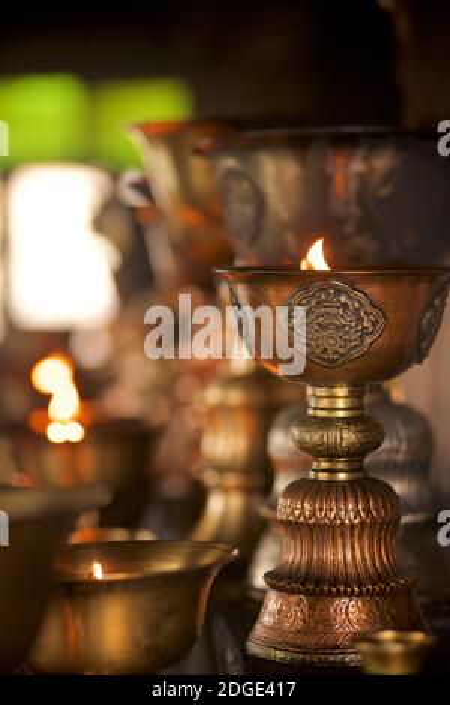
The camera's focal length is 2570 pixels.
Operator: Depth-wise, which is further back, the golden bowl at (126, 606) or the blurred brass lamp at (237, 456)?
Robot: The blurred brass lamp
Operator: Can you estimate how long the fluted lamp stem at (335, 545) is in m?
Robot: 0.13 metres
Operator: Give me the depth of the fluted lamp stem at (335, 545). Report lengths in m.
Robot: 1.25 metres
